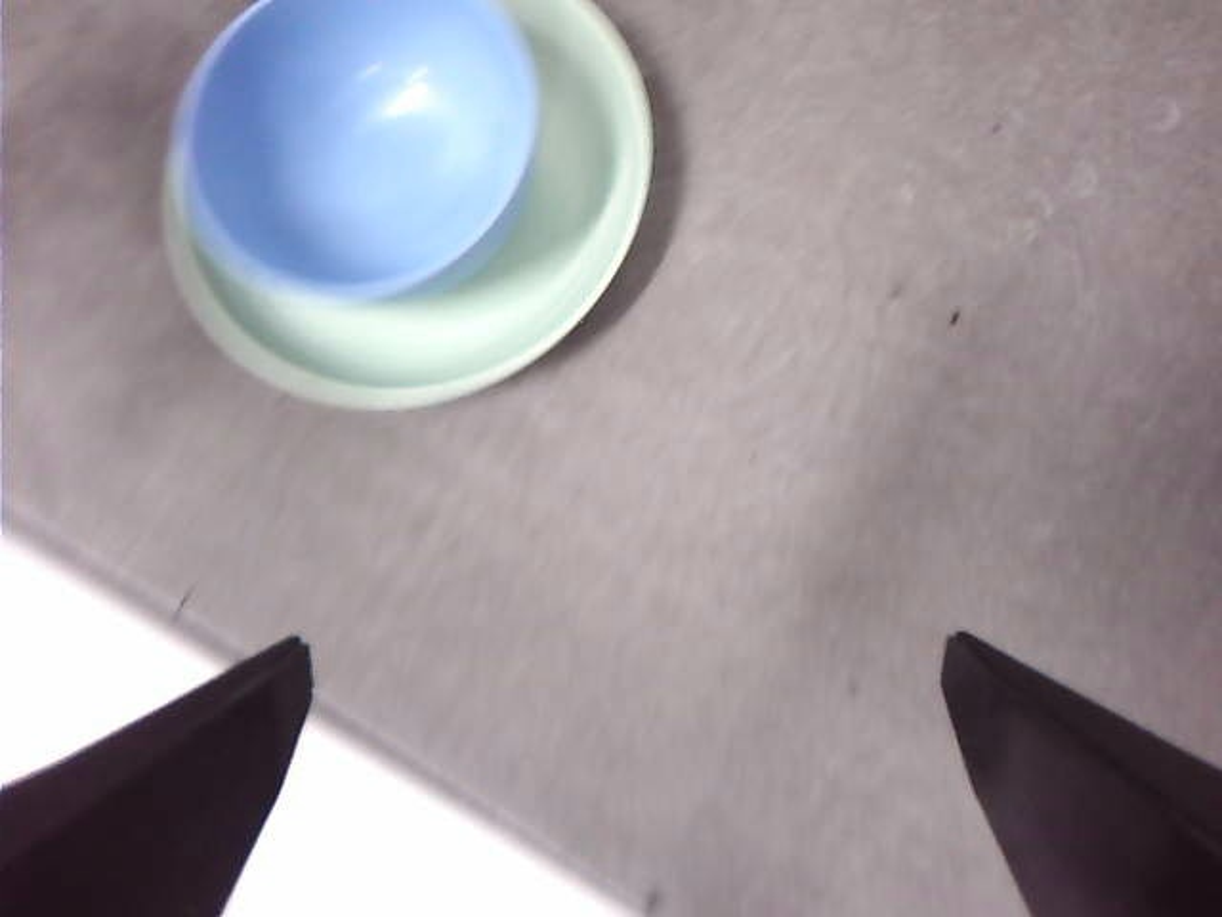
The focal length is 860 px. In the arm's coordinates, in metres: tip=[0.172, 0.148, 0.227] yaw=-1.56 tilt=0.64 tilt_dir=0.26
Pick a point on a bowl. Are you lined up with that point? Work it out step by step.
Bowl: at (358, 140)
Where the gripper would land, going straight down: (726, 669)
Offset right in the image ≈ -0.150 m
Offset up in the image ≈ 0.217 m
Image right, in the arm's axes = (cos(yaw), sin(yaw)) = (cos(-1.56), sin(-1.56)) = (0.011, -1.000)
Image up, in the arm's axes = (-sin(yaw), cos(yaw)) = (1.000, 0.011)
Move = offset right × image right + offset up × image up = -0.150 × (0.011, -1.000) + 0.217 × (1.000, 0.011) = (0.215, 0.152) m
Goal = tip + move = (0.172, 0.148) + (0.215, 0.152) = (0.387, 0.300) m
Length of the move = √(0.215² + 0.152²) = 0.263 m
Lined up (within 0.02 m)? 0.263 ≥ 0.02, so no
